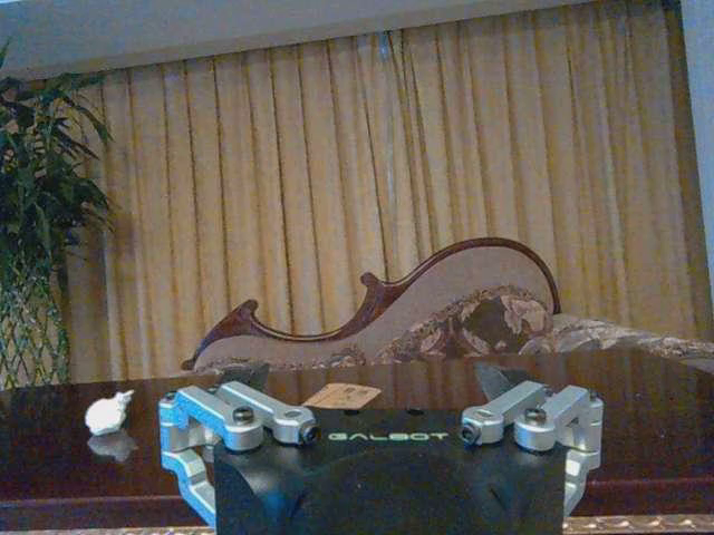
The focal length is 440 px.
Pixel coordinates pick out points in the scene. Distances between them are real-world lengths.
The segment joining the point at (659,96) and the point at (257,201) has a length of 2.31 m.
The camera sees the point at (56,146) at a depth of 2.13 m.
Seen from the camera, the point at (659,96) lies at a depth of 2.37 m.
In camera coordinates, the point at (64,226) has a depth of 2.09 m.
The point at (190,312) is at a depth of 2.60 m.
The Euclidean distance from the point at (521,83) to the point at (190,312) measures 2.33 m.
